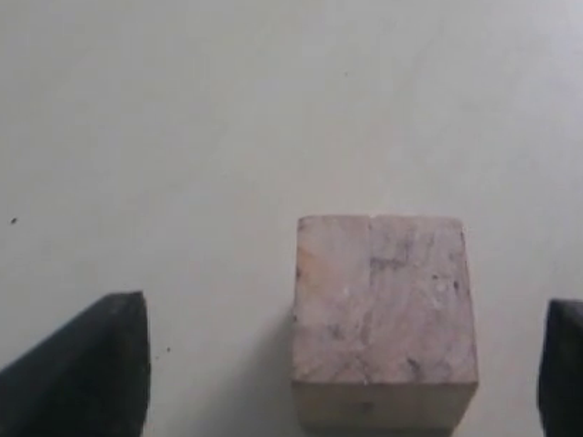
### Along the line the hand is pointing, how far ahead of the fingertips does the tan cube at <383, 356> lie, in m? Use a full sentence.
Measured along the approach axis, the fingertips are short of the tan cube at <383, 356> by 0.021 m.

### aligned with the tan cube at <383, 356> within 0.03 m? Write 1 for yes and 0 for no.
1

